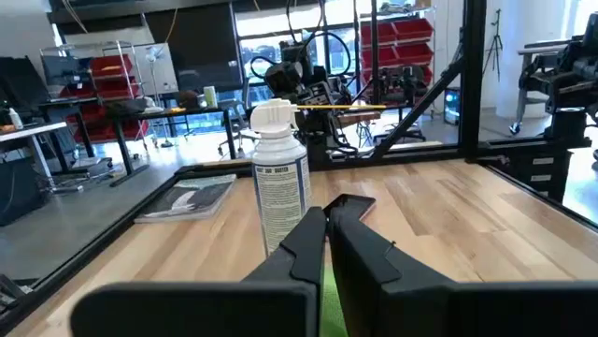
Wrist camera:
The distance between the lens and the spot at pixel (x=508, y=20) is 138.8 in.
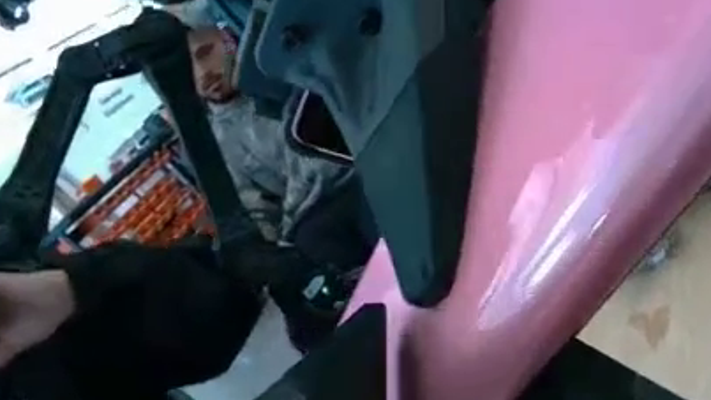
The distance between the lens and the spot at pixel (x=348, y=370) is 2.9 in.
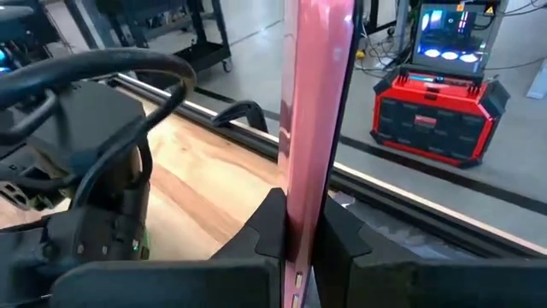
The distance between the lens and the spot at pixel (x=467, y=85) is 50.7 in.
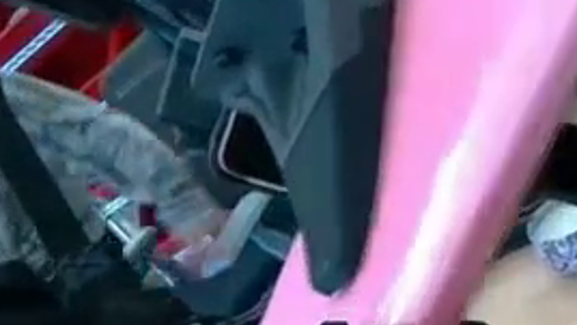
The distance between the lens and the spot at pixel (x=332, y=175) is 4.8 in.
